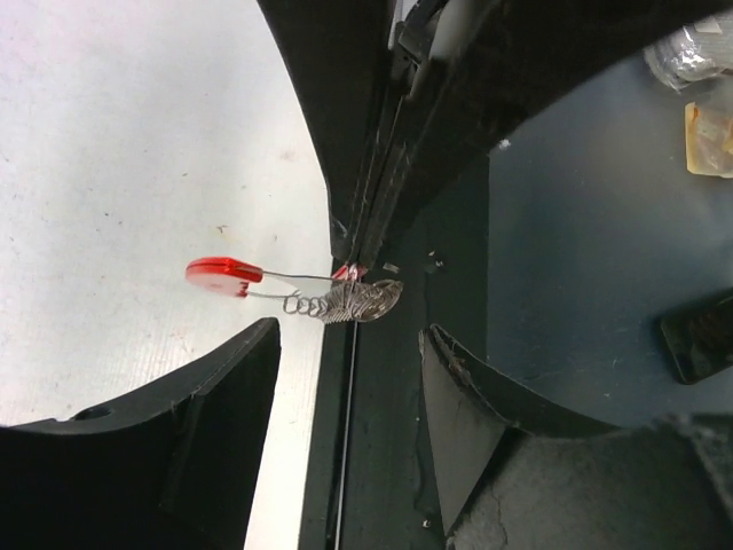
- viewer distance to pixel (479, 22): 6.1 cm
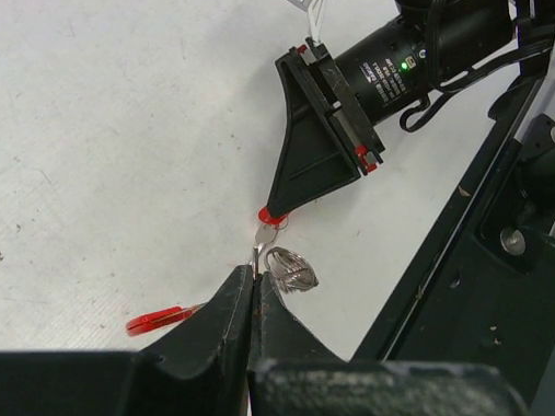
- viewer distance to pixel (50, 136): 35.5 cm
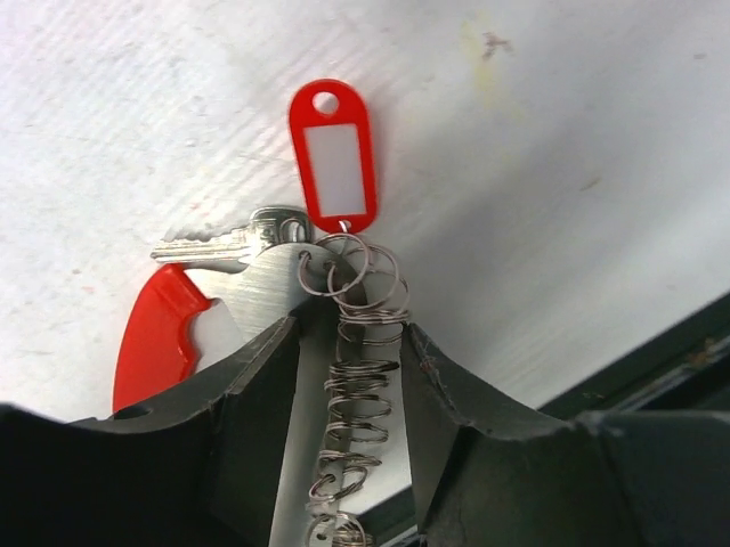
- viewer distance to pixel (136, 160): 14.3 cm
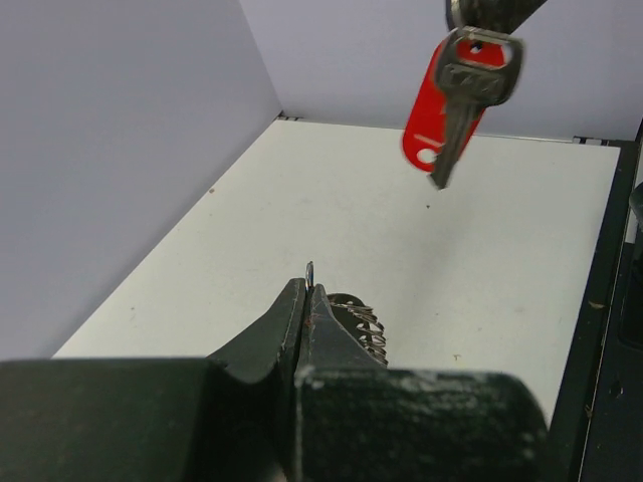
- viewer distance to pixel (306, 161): 82.1 cm
